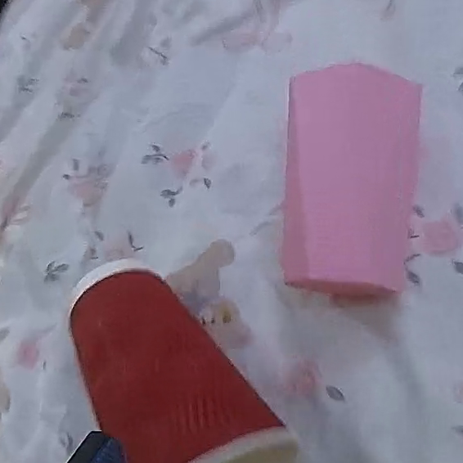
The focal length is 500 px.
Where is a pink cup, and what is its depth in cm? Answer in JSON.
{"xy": [353, 116], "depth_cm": 20.3}
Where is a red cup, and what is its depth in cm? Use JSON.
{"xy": [203, 444], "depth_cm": 18.7}
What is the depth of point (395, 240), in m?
0.21
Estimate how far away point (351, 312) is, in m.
0.24
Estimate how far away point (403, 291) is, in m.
0.24
